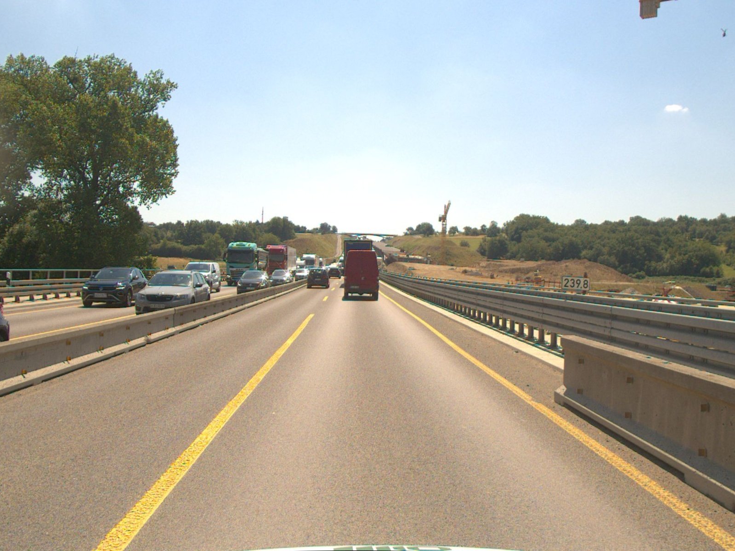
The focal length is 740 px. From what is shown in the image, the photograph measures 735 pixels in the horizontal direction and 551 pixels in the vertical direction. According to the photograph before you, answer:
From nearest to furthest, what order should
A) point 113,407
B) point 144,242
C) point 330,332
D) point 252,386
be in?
point 113,407
point 252,386
point 330,332
point 144,242

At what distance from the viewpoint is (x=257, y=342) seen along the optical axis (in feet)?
52.6

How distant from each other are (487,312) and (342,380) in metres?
13.6

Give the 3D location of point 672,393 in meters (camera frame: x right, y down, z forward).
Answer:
(2.58, 0.96, 6.35)

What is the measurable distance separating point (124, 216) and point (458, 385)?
65872 millimetres

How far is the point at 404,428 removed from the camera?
742 centimetres

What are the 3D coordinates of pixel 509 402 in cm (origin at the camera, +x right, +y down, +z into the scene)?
(172, 147, 903)

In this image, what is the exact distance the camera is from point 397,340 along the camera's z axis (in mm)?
16929

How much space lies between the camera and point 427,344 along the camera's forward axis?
16362 millimetres

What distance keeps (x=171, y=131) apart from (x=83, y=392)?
72.2 meters

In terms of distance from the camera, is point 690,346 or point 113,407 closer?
point 113,407

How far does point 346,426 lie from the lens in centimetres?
749

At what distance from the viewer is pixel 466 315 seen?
83.7 ft

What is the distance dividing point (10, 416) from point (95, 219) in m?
67.7

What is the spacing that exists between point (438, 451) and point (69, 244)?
245 feet

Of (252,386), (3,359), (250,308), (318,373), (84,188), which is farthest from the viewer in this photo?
(84,188)

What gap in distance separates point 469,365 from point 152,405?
6.01m

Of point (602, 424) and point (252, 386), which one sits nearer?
point (602, 424)

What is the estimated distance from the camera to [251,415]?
792 centimetres

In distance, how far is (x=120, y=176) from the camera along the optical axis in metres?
72.9

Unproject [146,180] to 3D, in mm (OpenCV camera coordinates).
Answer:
(-22245, -9132, 74173)

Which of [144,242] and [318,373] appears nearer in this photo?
[318,373]

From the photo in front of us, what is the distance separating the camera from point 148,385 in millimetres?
9856
